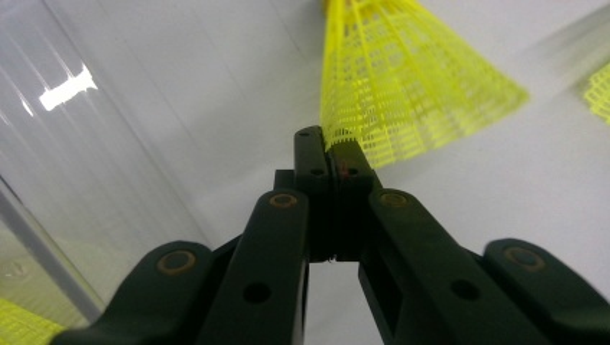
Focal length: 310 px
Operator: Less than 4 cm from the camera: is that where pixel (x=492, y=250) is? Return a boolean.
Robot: false
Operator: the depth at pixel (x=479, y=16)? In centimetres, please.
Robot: approximately 13.8 cm
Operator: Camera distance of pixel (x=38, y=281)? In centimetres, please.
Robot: approximately 13.6 cm
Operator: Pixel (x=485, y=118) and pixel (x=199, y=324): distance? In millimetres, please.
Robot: approximately 142 mm
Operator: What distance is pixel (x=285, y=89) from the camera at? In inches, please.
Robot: approximately 5.3 in
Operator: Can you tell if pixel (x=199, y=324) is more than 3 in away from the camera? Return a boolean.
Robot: false
